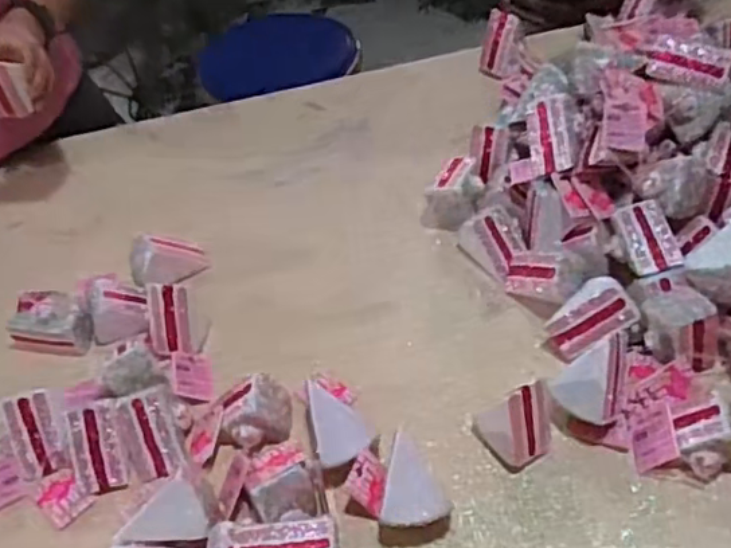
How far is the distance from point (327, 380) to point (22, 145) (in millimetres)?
591

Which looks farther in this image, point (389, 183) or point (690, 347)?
point (389, 183)

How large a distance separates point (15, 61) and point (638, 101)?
2.386ft

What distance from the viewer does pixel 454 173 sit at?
0.913m

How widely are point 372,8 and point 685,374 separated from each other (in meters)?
1.928

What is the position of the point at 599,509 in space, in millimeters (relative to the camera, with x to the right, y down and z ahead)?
(216, 217, 691)

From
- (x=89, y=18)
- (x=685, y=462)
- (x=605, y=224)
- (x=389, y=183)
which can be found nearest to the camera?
(x=685, y=462)

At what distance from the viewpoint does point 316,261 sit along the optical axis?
3.203ft

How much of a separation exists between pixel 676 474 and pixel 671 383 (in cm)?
9.1

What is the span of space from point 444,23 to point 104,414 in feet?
6.463

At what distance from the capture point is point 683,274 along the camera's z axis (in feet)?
2.534

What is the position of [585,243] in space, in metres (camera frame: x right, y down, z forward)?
(0.239, -0.033, 0.823)

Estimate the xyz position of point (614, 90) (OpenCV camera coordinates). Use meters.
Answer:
(0.279, -0.205, 0.851)

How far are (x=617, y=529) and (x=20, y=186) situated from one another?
0.901m

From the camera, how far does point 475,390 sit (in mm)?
818

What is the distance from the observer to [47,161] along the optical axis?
3.660ft

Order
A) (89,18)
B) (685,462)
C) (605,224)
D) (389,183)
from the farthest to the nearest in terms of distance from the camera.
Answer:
1. (89,18)
2. (389,183)
3. (605,224)
4. (685,462)

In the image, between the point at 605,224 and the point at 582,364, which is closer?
the point at 582,364

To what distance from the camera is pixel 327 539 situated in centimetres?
63.9

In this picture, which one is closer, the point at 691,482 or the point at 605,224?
the point at 691,482

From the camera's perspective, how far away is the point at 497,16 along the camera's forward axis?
1097 mm

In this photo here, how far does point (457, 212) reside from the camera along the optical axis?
3.060ft

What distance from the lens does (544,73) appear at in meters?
0.950
